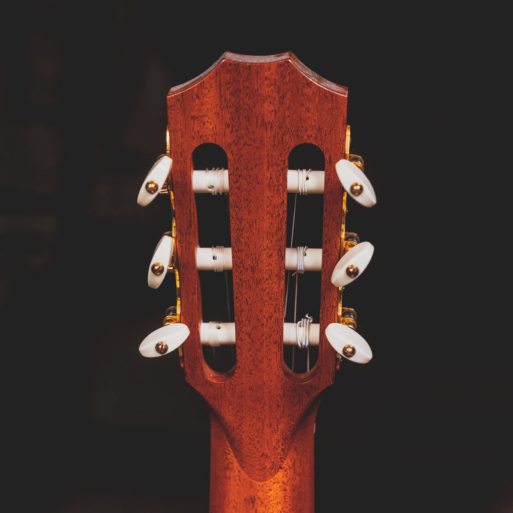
please estimate depth for the headstock slot located at (308, 237)
(Unit: cm)
61.6
So how far away from us is the guitar headstock located at (258, 245) in this picture? (Unit: cm)
46.6
Estimate the camera's range to the tuning peg located at (160, 260). (Unit: cm)
45.4
What depth would a depth sensor at the camera report for the headstock slot opening located at (213, 239)? (Unit: cm)
61.3
How far off is the headstock slot opening located at (213, 239) from point (392, 6)? (Unit: cm)
14.9
How far does point (101, 406) lie from the point of view of this shot? (Unit: cm)
66.5
